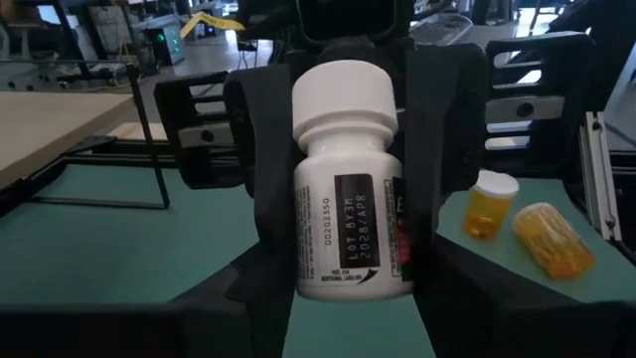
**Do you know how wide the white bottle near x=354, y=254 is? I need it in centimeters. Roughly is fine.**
3 centimetres, roughly.

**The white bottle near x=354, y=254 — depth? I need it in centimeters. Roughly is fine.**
The camera is 8 centimetres from the white bottle near x=354, y=254.

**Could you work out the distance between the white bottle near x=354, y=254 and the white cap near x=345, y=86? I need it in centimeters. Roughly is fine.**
Roughly 5 centimetres.

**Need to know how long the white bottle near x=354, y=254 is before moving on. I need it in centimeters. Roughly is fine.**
It's 7 centimetres long.

